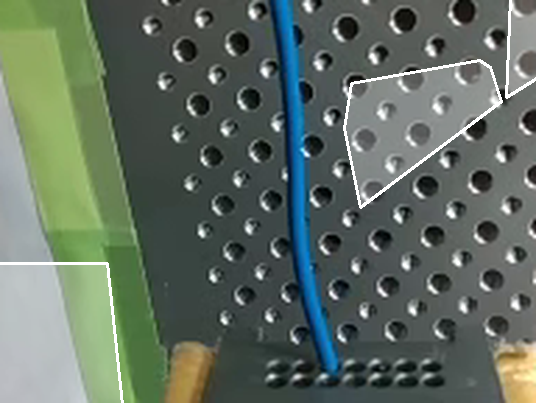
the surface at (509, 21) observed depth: 0.276 meters
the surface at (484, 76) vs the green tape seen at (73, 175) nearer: The surface at (484, 76)
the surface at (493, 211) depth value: 0.302 meters
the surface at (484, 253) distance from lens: 0.309 meters
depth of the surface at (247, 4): 0.298 meters
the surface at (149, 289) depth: 0.356 meters
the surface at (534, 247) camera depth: 0.303 meters
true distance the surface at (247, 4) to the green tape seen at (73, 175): 0.102 meters
